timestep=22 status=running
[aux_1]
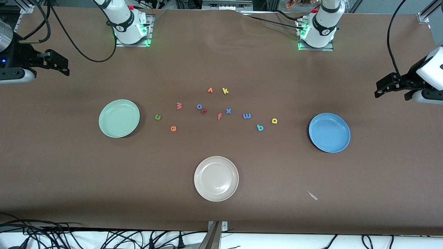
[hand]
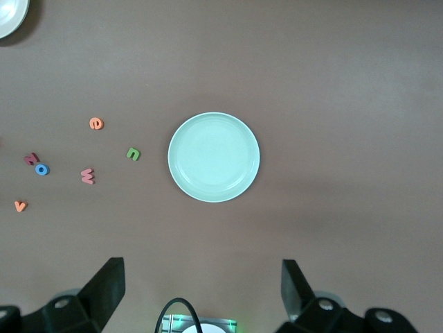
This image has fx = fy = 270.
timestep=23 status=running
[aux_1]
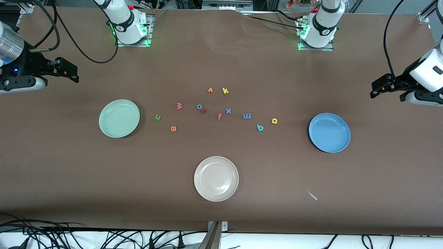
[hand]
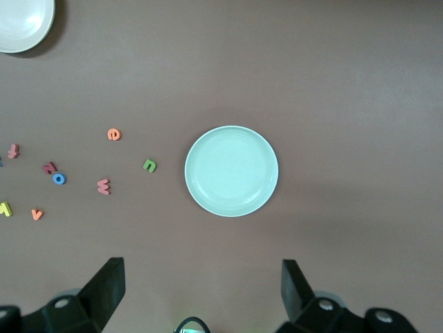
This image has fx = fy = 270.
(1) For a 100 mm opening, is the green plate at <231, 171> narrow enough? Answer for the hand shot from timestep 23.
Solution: No
